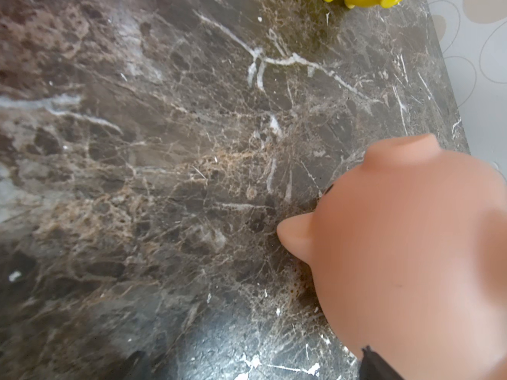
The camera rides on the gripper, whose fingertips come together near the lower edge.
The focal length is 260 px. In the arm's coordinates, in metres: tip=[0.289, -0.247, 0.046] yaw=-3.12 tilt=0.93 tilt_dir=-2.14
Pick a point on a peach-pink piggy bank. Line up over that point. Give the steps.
Peach-pink piggy bank: pixel (421, 244)
Where the gripper would land: (208, 349)
Offset right in the image ≈ 0.050 m
Offset up in the image ≈ 0.042 m
Image right, in the arm's axes = (cos(yaw), sin(yaw)) = (cos(-3.12), sin(-3.12)) = (-1.000, -0.022)
Image up, in the arm's axes = (-sin(yaw), cos(yaw)) = (0.022, -1.000)
Move = offset right × image right + offset up × image up = 0.050 × (-1.000, -0.022) + 0.042 × (0.022, -1.000) = (-0.049, -0.043) m
Goal = tip + move = (0.289, -0.247) + (-0.049, -0.043) = (0.240, -0.290) m
Distance to move = √((-0.049)² + (-0.043)²) = 0.065 m
Lined up before the move (within 0.02 m)? 0.065 ≥ 0.02, so no
